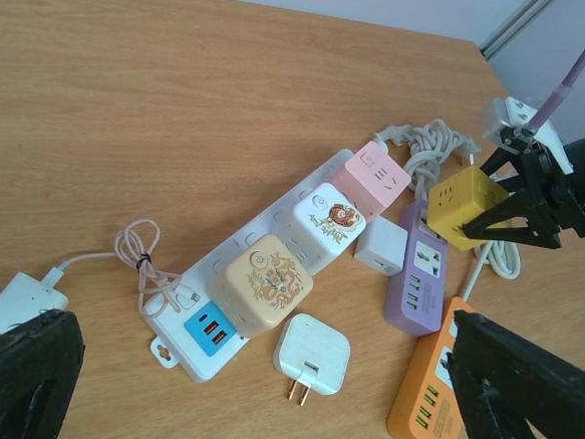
gap between jaw tips and the yellow socket cube at [468, 193]? Give it in mm.
About 374 mm.

gap between jaw tips and the purple power strip at [416, 290]? Give it in mm.
About 359 mm.

gap between jaw tips and the beige cube at [265, 282]? Give it in mm.
About 196 mm.

gap between jaw tips and the white adapter at [311, 354]? Give it in mm.
About 282 mm.

gap between jaw tips and the white plug at [26, 297]? Give it in mm.
About 260 mm.

